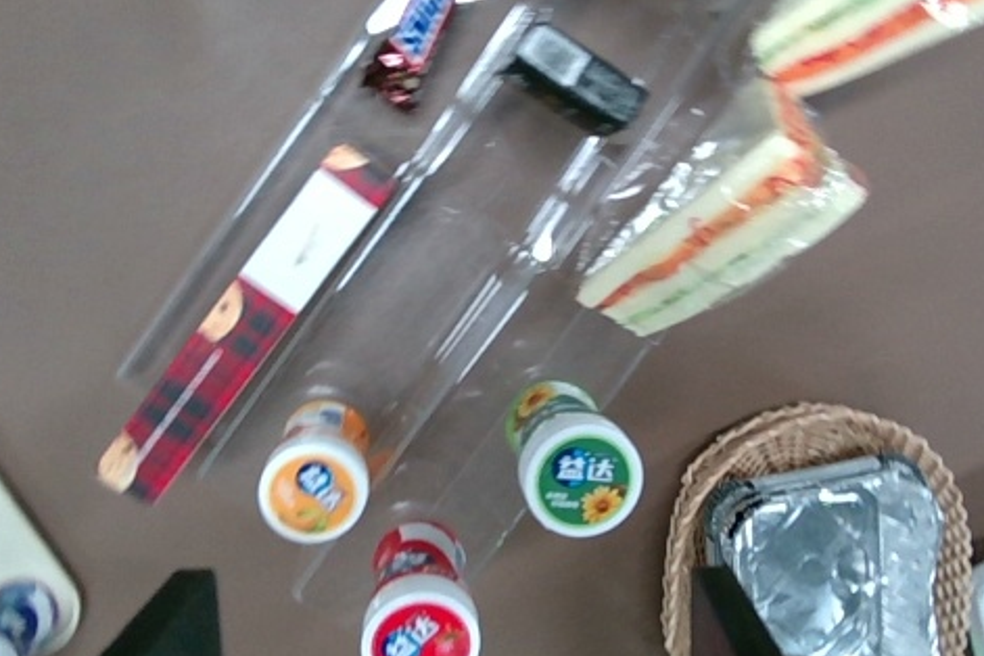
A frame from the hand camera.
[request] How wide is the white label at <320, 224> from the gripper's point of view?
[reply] About 39 mm
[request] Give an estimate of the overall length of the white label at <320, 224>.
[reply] About 74 mm
